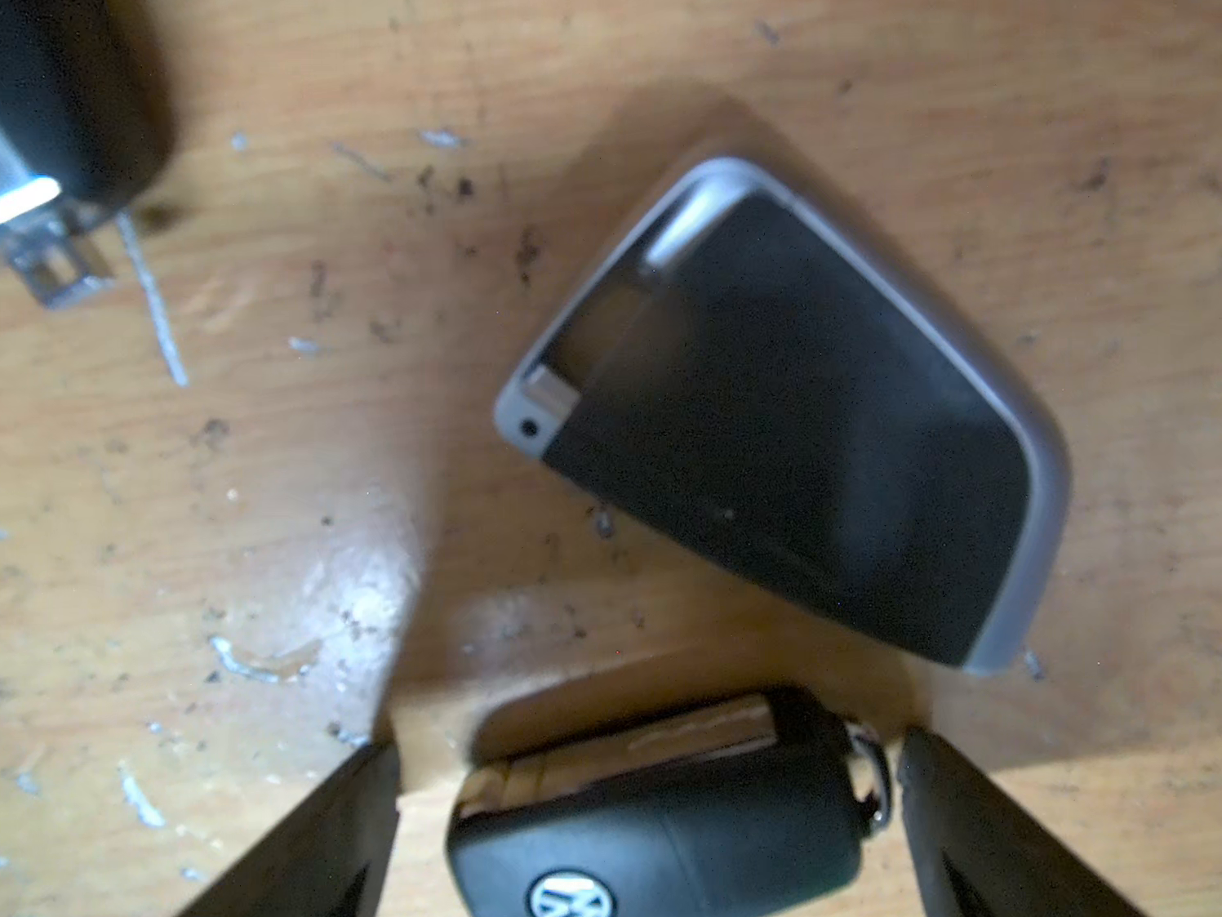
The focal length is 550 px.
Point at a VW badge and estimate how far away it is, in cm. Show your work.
Pixel: (571, 901)
Edges: (527, 903), (615, 903)
Span in the image = 615 - 527 = 88 px
Real span ~ 1.4 cm
Depth = focal length * real span / span in the image = 550 * 1.4 / 88 = 8.8 cm
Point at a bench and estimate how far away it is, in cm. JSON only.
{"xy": [99, 523], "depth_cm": 7.9}
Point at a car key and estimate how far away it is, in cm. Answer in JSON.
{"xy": [657, 852], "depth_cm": 8.1}
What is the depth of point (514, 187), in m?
0.065
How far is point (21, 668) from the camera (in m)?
0.087
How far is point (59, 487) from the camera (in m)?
0.077
